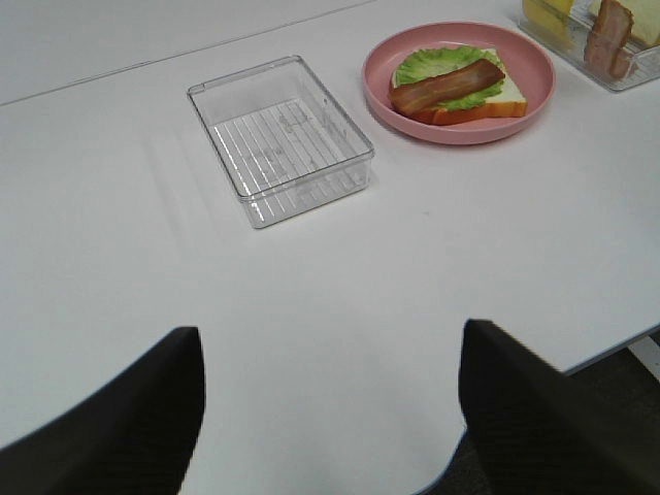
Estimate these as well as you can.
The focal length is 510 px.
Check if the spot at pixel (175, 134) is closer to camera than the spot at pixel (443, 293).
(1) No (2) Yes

1

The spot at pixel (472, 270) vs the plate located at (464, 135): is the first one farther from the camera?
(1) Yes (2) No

2

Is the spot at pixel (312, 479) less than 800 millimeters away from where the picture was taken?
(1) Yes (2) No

1

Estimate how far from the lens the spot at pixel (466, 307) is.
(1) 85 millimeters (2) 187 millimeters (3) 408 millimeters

3

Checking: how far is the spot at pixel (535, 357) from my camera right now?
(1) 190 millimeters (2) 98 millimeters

2

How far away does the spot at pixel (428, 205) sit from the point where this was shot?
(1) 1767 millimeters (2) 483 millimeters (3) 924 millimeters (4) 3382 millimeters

2

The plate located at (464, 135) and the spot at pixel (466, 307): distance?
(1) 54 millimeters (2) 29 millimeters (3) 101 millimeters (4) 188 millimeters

4

